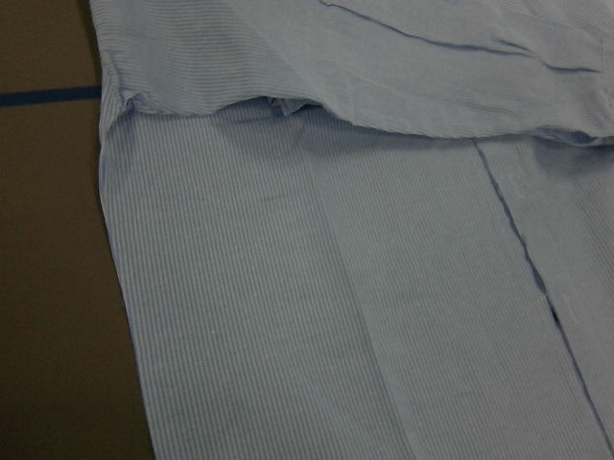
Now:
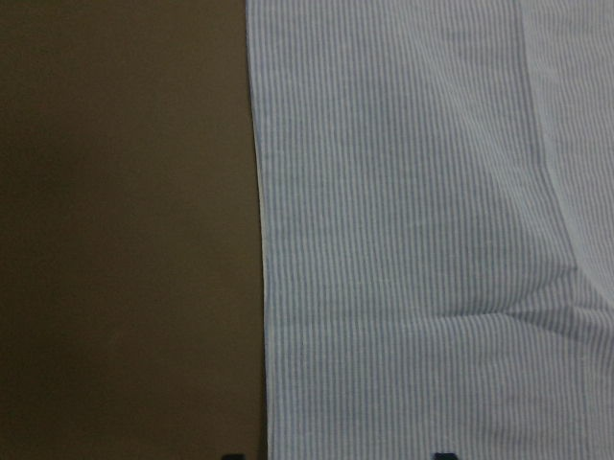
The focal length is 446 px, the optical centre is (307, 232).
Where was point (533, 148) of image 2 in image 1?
[393, 422]
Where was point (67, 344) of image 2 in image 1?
out of view
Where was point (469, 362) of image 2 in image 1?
out of view
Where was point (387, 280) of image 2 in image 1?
out of view
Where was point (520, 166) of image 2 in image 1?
[385, 442]
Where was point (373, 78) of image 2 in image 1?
[251, 405]
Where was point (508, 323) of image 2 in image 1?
out of view
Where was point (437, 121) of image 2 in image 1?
[310, 430]
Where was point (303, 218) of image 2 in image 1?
out of view
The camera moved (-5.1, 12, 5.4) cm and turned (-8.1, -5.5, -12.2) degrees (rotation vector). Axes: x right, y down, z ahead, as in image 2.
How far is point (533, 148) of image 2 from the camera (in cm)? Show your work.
Same point in image 1: (393, 422)
Lens distortion: small
With the camera's turn undone = (393, 422) rotated by (8.1, 5.5, 12.2) degrees = (398, 372)
Disparity in y = 372 - 148 = 224 px
Pixels from centre = 372 - 232 = 140 px
Depth = (focal length · move down - pixels from centre · move ahead) / disparity = (446 · 12 - 140 · 5.4) / 224 = (5352 - 756) / 224 = 4596 / 224 = 20.5 cm
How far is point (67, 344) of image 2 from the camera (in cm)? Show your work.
Same point in image 1: out of view, so can't triangulate
Estimated depth ≈ 15.9 cm
